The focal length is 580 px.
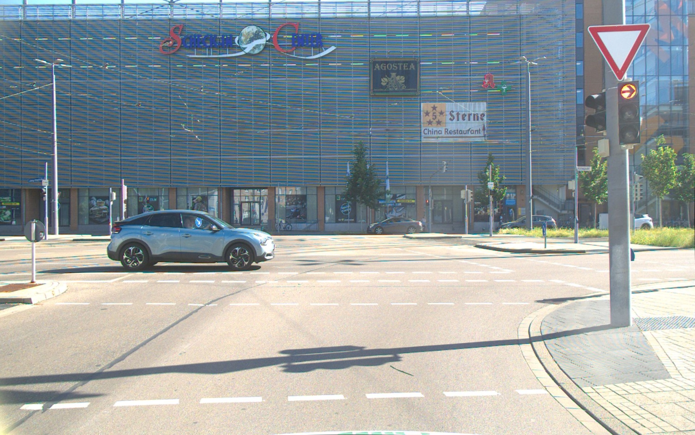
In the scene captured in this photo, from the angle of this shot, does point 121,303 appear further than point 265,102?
No

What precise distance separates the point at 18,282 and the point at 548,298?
1096 centimetres

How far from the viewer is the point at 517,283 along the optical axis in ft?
42.8

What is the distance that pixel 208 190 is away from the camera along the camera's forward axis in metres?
63.4

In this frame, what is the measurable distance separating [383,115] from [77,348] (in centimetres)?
5764

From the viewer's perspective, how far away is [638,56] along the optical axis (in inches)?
316

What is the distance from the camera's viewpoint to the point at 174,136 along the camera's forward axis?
62937 mm

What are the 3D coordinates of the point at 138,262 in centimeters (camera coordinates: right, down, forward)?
(-560, 122, 1524)

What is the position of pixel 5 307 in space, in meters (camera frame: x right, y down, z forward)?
(-5.35, 1.38, 8.99)

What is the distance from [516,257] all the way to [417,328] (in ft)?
42.1

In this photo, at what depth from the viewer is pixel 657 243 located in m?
26.1

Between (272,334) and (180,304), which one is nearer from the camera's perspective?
(272,334)

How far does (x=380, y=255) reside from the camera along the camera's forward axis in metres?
20.7

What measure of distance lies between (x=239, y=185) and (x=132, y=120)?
13330 millimetres

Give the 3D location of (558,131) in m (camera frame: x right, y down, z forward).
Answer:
(21.91, -8.38, 62.33)

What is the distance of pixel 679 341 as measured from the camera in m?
6.85

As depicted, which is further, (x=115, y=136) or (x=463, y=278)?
(x=115, y=136)

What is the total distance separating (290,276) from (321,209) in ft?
161

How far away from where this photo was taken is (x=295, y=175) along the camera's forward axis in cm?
6273

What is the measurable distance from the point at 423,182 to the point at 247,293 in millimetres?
52269

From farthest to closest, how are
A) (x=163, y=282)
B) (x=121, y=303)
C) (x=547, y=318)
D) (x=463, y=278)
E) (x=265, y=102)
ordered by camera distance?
(x=265, y=102) → (x=463, y=278) → (x=163, y=282) → (x=121, y=303) → (x=547, y=318)

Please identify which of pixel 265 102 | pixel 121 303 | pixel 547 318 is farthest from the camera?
pixel 265 102

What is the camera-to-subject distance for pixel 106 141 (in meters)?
62.9
